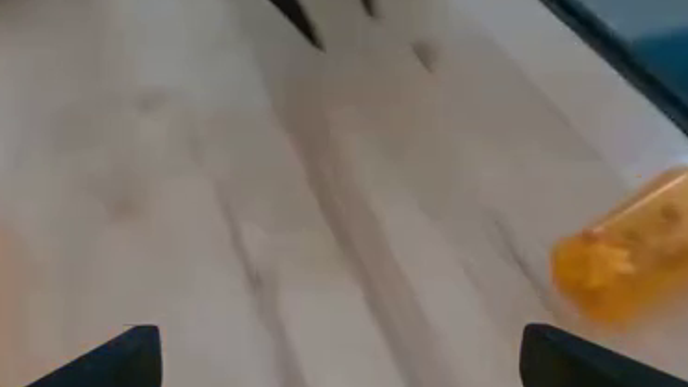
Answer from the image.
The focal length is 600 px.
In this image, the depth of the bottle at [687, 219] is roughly 226 mm.
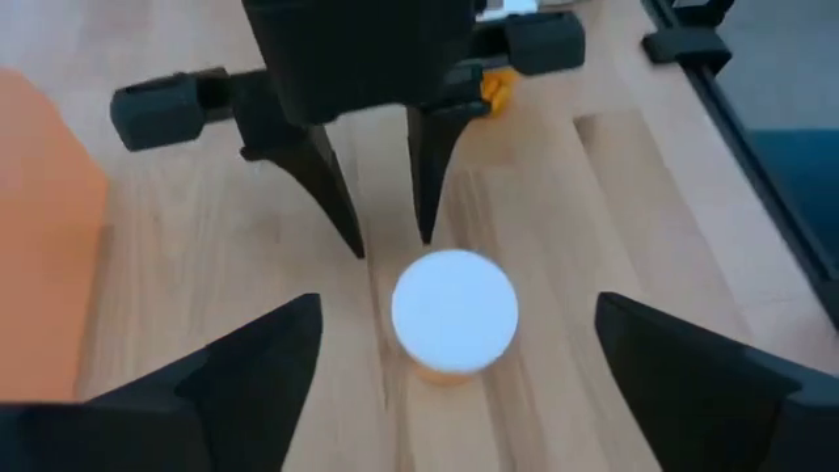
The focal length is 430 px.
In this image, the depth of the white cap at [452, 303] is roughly 147 mm.
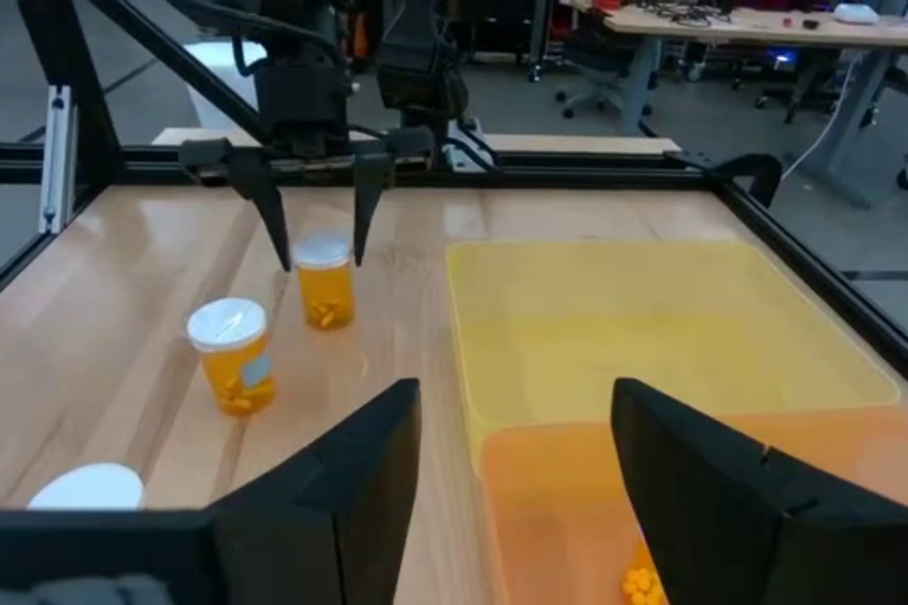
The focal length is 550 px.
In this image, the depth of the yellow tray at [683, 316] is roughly 467 mm.
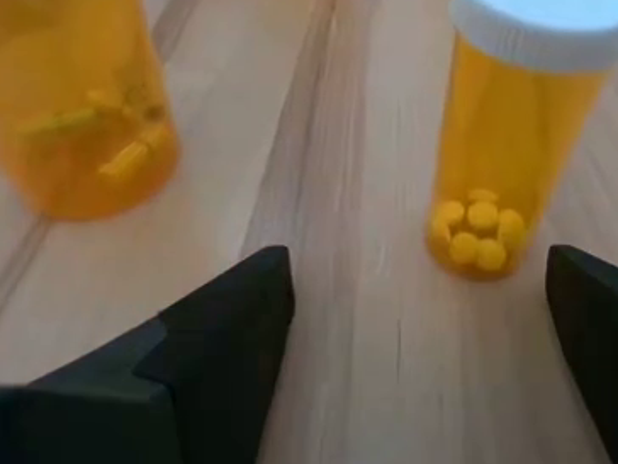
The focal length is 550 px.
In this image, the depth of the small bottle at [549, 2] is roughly 69 mm.
